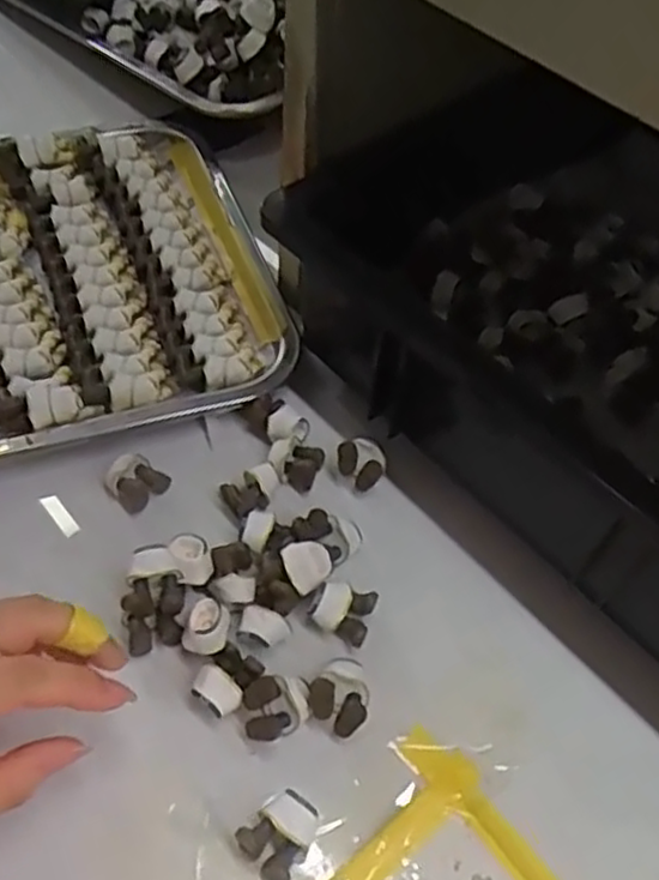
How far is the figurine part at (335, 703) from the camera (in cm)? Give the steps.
Opposite edges: (340, 657), (341, 738)
Physical size ≈ 3.4 cm
Apparent size = √((341 - 340)² + (738 - 657)²) = 81 px
Focal length ≈ 810 px
Depth = focal length · physical size / apparent size = 810 · 3.4 / 81 = 34.0 cm
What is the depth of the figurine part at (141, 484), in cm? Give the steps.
Opposite edges: (122, 454), (161, 494)
Physical size ≈ 2.8 cm
Apparent size = √((161 - 122)² + (494 - 454)²) = 56 px
Depth = focal length · physical size / apparent size = 810 · 2.8 / 56 = 40.5 cm
